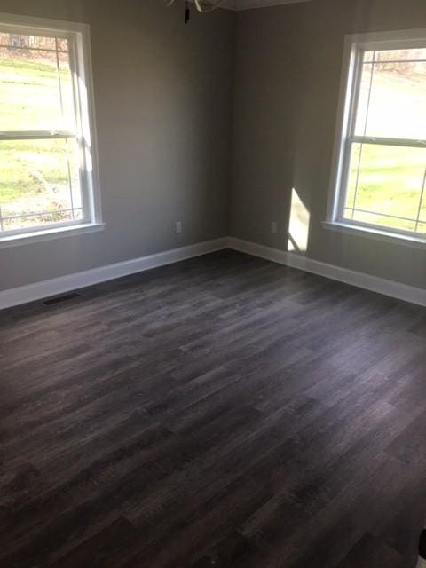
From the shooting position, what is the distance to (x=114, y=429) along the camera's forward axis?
7.92ft

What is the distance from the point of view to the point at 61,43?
370 cm

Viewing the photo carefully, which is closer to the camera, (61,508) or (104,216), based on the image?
(61,508)

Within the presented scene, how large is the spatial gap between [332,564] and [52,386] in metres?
1.78

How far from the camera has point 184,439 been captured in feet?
7.71

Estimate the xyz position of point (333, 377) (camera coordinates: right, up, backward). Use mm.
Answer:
(745, -580, -2910)

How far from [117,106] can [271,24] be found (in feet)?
5.59

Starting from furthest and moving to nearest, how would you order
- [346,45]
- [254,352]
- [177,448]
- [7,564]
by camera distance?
[346,45], [254,352], [177,448], [7,564]

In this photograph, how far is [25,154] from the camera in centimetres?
371

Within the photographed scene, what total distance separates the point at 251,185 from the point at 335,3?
183 centimetres

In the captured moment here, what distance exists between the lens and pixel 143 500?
1984 mm

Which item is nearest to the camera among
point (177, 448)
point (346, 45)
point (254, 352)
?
point (177, 448)

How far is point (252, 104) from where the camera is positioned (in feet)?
15.9

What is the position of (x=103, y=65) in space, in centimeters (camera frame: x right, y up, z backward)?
(-90, 180, -387)

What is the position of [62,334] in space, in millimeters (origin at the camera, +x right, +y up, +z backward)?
(-1085, -362, -3389)

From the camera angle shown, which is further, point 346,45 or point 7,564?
point 346,45

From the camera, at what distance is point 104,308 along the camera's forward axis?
383cm

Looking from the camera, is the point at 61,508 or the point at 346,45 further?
the point at 346,45

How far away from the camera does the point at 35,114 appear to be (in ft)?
12.2

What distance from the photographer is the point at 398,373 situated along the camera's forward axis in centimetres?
297

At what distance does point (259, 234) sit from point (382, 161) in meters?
1.58

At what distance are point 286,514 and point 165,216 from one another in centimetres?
337

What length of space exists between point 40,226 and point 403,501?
3.30 metres
